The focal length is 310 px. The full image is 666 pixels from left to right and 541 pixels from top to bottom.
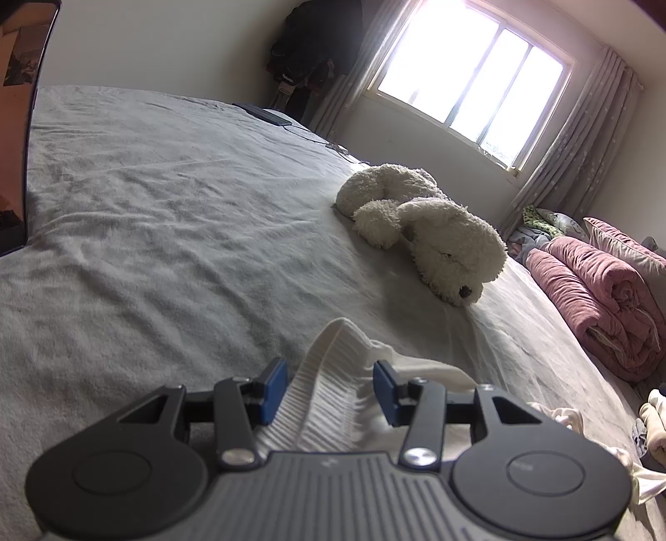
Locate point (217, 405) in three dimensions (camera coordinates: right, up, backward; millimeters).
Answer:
(-32, -32, -81)

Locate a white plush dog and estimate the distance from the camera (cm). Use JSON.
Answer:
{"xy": [425, 233], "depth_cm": 36.0}

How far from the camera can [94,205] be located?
6.99 inches

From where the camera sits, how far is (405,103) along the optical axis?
6.748 feet

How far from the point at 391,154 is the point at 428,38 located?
3.753 feet

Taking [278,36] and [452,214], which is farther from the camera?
[278,36]

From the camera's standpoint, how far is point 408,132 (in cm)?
209.2

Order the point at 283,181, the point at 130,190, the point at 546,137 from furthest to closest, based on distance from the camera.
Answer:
the point at 546,137
the point at 283,181
the point at 130,190

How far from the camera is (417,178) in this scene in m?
0.447

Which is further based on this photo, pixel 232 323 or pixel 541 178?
pixel 541 178

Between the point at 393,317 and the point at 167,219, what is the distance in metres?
0.199

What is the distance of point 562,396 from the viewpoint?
31.3 centimetres

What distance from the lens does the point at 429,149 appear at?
6.879 feet

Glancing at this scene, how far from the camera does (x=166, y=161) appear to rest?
303 mm

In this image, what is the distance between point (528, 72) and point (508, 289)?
7.948ft

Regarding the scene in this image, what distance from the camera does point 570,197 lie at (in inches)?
69.80

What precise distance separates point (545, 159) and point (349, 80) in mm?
1553

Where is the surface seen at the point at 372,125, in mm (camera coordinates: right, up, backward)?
(343, 1298, -2138)
